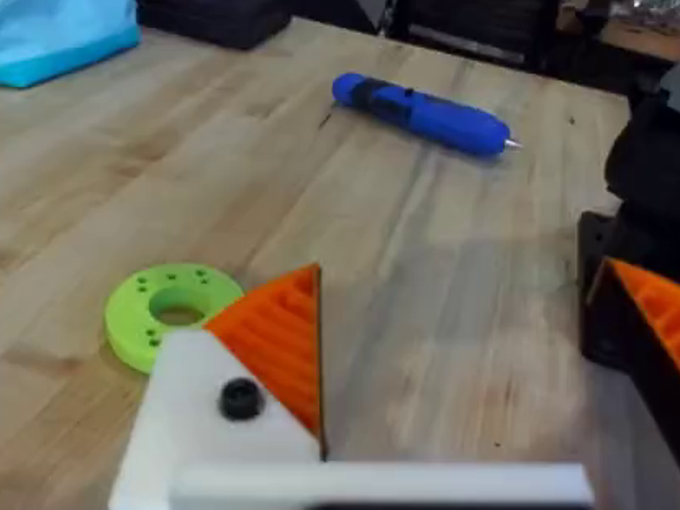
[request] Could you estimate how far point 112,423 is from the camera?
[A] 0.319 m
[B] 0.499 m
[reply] A
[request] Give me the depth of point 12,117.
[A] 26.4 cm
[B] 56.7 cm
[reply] B
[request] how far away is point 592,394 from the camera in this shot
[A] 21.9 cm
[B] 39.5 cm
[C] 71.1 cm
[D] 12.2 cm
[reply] B
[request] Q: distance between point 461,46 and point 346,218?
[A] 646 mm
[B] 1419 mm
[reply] B
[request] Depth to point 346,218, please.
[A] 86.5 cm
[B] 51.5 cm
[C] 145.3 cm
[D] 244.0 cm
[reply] B
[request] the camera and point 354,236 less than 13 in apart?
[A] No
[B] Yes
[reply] A
